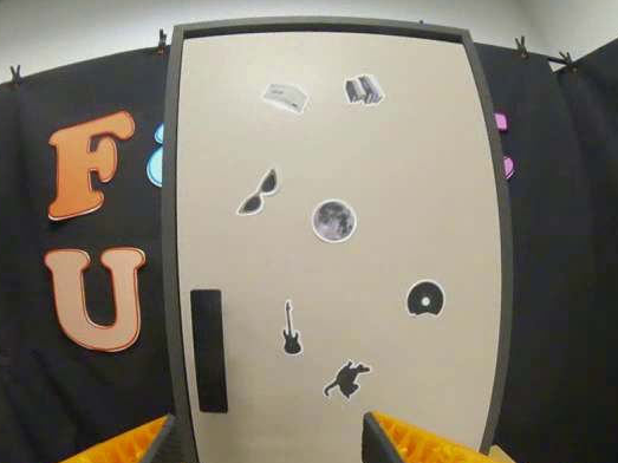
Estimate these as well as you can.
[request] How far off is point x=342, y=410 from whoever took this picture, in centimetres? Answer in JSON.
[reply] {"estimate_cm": 35.9}
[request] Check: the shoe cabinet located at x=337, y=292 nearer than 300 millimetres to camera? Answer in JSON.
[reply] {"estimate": false}
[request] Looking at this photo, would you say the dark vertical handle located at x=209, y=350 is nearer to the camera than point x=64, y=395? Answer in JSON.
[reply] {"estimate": true}
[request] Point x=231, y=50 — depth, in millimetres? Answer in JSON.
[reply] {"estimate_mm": 393}
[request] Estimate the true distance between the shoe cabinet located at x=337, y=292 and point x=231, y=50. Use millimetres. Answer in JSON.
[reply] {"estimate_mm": 328}
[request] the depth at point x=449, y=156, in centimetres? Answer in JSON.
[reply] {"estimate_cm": 38.9}
